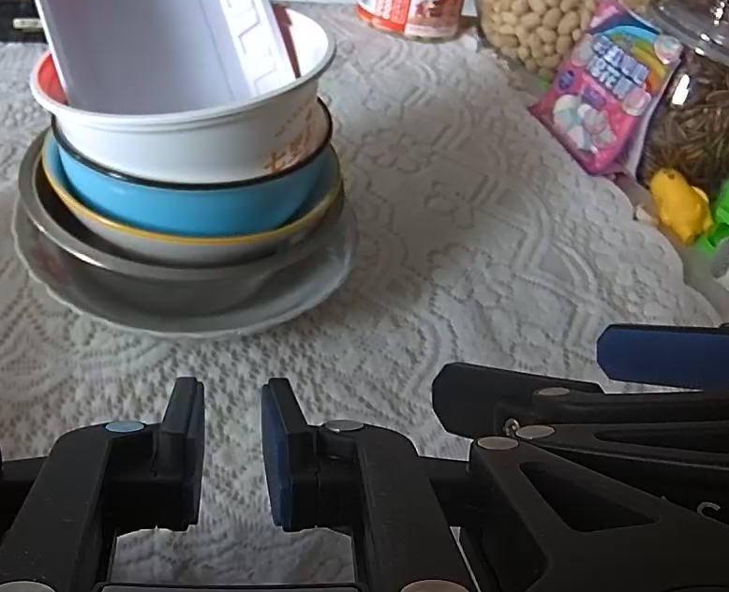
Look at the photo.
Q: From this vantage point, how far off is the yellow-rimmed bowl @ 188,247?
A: 0.303 m
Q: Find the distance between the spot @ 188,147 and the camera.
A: 0.280 m
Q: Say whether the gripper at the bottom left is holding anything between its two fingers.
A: No, there is nothing between its fingers.
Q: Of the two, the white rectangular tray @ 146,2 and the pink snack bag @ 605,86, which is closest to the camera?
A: the white rectangular tray
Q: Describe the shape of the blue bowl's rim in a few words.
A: Round, with a curved edge
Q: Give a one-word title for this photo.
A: Tabletop
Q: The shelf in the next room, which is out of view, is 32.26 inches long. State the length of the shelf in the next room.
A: The shelf in the next room is 32.26 inches long.
